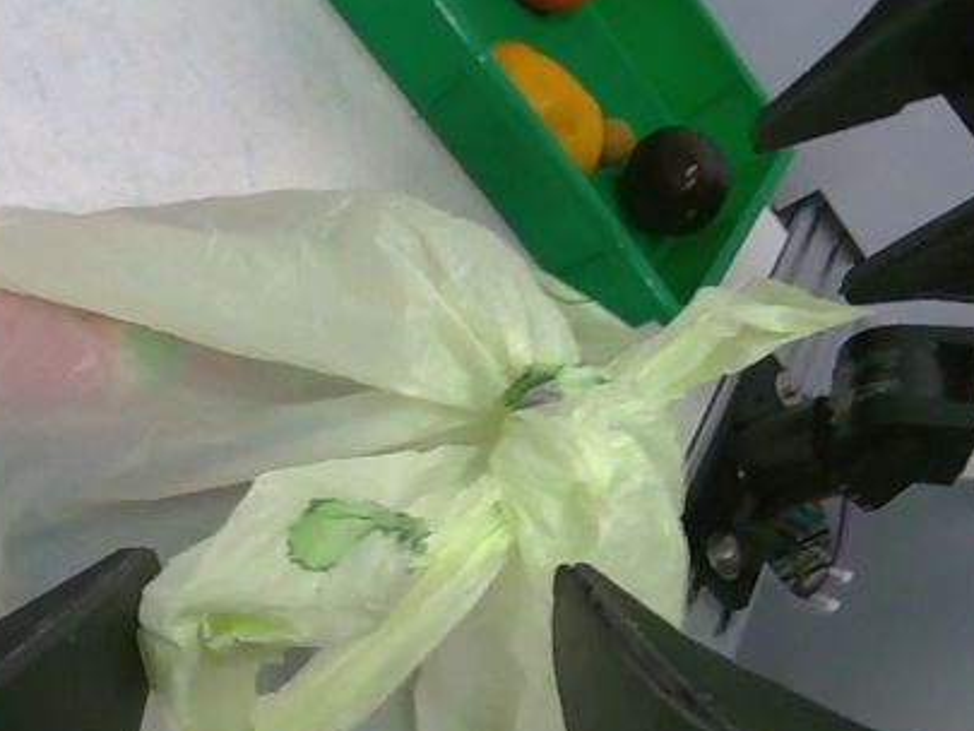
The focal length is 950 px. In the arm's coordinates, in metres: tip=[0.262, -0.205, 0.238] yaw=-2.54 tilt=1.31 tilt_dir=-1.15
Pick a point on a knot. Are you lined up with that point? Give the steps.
Knot: at (549, 426)
Spot straight below the gripper: (288, 603)
Error right in the picture: about 0.067 m
Error up in the picture: about 0.051 m
Picture right, in the arm's axes = (cos(yaw), sin(yaw)) = (cos(-2.54), sin(-2.54)) = (-0.824, -0.566)
Picture up, in the arm's axes = (-sin(yaw), cos(yaw)) = (0.566, -0.824)
Move = error right * picture right + error up * picture up = 0.067 * (-0.824, -0.566) + 0.051 * (0.566, -0.824) = (-0.026, -0.080) m
Goal = tip + move = (0.262, -0.205) + (-0.026, -0.080) = (0.236, -0.285) m
Distance to move = sqrt((-0.026)^2 + (-0.080)^2) = 0.084 m
Lined up (within 0.02 m)? 0.084 >= 0.02, so no
